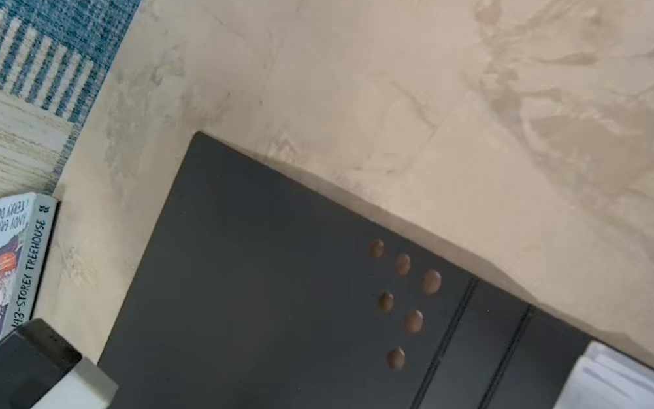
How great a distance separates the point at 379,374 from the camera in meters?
0.159

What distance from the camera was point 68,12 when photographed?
0.511 meters

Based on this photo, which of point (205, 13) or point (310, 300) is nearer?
point (310, 300)

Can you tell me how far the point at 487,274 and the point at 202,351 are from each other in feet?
0.530

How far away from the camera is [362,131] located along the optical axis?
21.4 cm

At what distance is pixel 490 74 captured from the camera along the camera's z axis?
17.7 cm

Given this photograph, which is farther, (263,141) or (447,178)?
(263,141)

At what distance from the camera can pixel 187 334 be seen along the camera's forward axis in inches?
9.99

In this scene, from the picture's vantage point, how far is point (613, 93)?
0.142 m

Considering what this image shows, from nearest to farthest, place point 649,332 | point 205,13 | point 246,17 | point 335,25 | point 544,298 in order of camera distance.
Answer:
point 649,332 < point 544,298 < point 335,25 < point 246,17 < point 205,13

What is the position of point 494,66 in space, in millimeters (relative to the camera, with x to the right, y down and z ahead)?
(67, -50, 177)

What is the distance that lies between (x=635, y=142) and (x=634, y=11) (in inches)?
1.73

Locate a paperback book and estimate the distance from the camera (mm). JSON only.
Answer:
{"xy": [6, 268], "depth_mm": 456}

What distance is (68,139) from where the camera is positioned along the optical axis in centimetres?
55.6

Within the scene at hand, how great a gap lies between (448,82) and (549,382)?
4.68 inches

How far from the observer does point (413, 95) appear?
200 millimetres

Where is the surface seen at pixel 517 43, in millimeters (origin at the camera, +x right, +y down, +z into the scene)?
(74, -57, 173)

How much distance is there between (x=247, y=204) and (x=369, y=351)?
4.53 inches
